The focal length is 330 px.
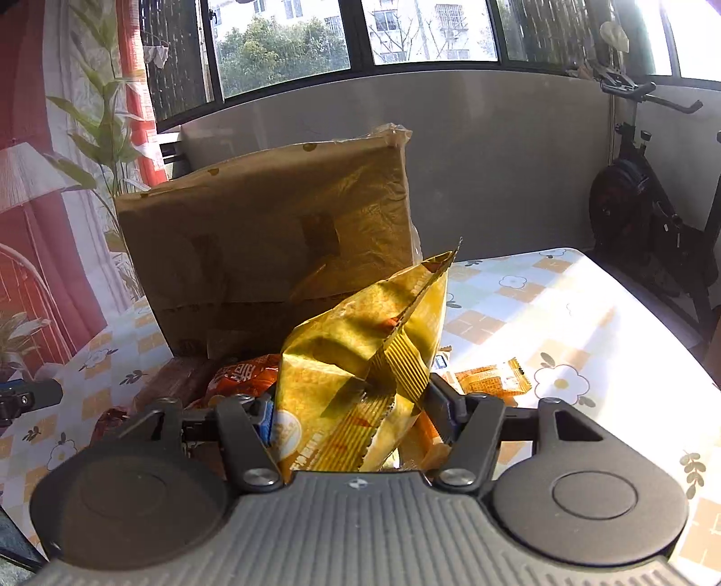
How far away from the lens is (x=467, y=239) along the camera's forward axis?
160.8 centimetres

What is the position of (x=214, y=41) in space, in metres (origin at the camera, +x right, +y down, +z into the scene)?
(-0.725, -1.302, 1.226)

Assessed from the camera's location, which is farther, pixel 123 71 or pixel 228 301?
pixel 123 71

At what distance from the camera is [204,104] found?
1.396 metres

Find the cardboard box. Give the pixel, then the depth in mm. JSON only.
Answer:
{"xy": [271, 235], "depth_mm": 273}

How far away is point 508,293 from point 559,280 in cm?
9.3

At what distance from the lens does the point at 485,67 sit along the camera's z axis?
1306 millimetres

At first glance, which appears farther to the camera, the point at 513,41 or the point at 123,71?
the point at 513,41

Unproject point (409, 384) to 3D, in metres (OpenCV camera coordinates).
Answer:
(0.017, 0.029, 0.110)

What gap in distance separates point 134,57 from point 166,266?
0.818 meters

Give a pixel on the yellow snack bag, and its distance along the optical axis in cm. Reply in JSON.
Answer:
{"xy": [361, 361], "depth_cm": 11.5}

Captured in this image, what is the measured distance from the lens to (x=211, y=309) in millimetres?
320

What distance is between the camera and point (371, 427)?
0.099m

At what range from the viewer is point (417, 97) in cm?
129.8

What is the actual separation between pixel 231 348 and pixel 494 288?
0.344 meters

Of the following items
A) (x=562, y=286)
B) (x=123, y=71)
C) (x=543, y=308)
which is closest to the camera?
(x=543, y=308)

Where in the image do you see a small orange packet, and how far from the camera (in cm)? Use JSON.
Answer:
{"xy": [494, 379], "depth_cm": 27.4}

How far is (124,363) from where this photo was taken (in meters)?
0.422

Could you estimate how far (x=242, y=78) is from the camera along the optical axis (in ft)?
4.426

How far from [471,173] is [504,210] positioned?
26.2 centimetres
